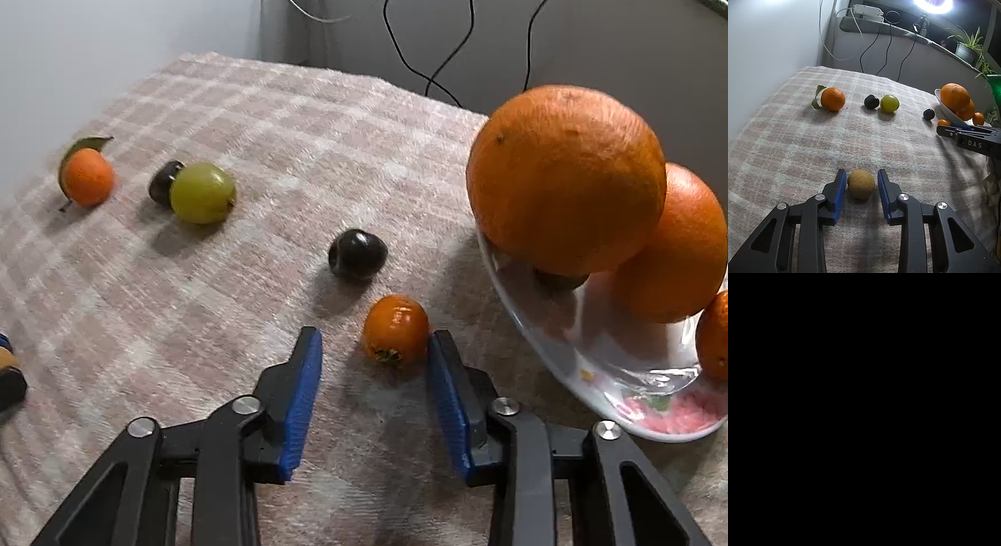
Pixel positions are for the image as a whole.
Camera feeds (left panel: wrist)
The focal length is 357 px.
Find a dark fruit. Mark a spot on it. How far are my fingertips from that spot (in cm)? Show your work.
Where the fingertips would meet: pixel (373, 346), depth: about 12.9 cm
Dark fruit: pixel (356, 254), depth: about 13.9 cm
Forward = object depth - fingertip depth = 13.9 - 12.9 = 1.0 cm
Right of the fingertips: about -0.7 cm
Down from the fingertips: about -3.4 cm
Total distance = sqrt(forward^2 + right^2 + down^2) = sqrt(1.0^2 + (-0.7)^2 + (-3.4)^2) = 3.6 cm
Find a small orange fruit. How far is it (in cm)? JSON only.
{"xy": [396, 330], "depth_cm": 11.4}
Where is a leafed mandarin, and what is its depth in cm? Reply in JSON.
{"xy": [89, 176], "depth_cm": 16.1}
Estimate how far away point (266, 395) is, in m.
0.08
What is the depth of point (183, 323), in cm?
13.6
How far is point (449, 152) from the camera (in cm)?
20.9
